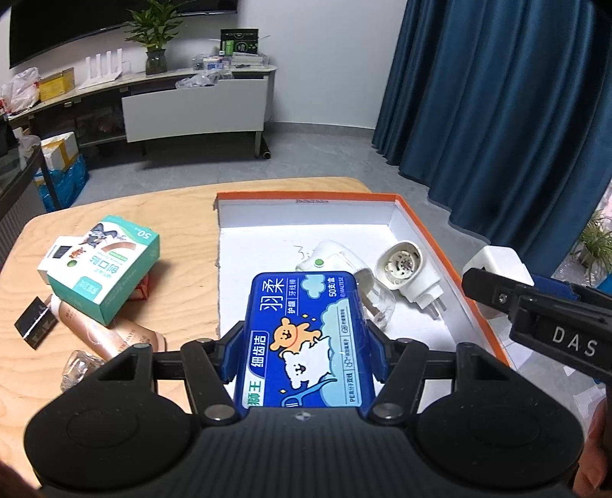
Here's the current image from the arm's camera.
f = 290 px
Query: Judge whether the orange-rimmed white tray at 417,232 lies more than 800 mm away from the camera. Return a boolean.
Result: false
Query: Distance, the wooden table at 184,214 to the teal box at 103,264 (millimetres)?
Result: 160 mm
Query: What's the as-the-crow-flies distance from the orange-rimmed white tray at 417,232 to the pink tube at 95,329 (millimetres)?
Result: 344 mm
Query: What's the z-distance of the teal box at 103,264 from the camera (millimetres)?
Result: 196 mm
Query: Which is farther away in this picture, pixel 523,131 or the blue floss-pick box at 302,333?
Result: pixel 523,131
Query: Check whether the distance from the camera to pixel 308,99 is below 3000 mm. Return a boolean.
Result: true
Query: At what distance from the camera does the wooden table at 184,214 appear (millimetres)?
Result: 343 mm
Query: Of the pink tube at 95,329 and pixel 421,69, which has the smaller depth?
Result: the pink tube at 95,329
